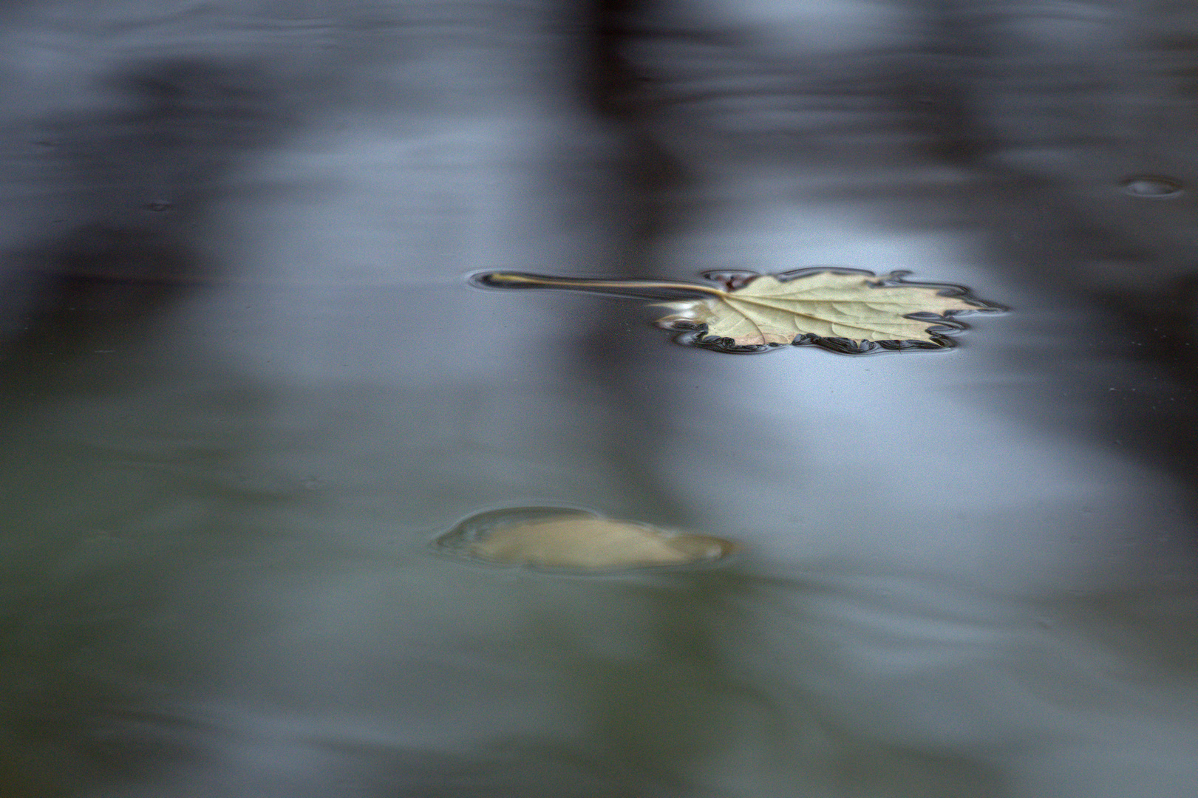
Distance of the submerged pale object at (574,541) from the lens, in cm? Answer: The depth is 31.5 cm.
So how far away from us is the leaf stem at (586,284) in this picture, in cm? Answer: Roughly 40.9 cm.
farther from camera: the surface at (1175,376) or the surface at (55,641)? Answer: It's the surface at (1175,376).
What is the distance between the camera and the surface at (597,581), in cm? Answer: Looks like 30.7 cm.
